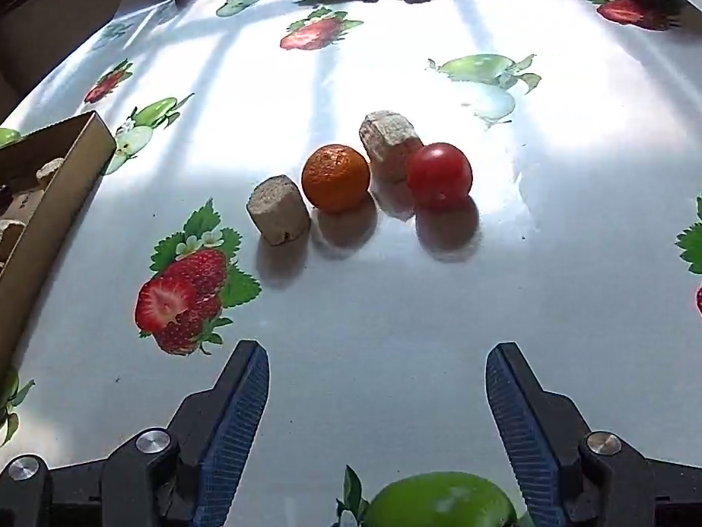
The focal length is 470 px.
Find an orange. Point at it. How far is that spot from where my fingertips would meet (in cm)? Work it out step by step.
Where the fingertips would meet: at (378, 356), depth ≈ 12.9 cm
Orange: at (337, 171), depth ≈ 21.4 cm
Ahead = object depth − fingertip depth = 21.4 − 12.9 = 8.5 cm
Right of the fingertips ≈ -1.8 cm
Down from the fingertips ≈ -6.2 cm
Distance = √(ahead² + right² + down²) = √(8.5² + (-1.8)² + (-6.2)²) = 10.7 cm
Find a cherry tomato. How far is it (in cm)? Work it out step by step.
Position in the image: (439, 174)
Opposite edges: (439, 143), (439, 209)
Size in pixels = 209 − 143 = 66 px
Physical size ≈ 2.9 cm
Distance from the camera = focal length × physical size ÷ size in pixels = 470 × 2.9 ÷ 66 = 20.7 cm
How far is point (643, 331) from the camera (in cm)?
15.2
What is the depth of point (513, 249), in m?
0.191
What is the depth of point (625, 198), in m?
0.192
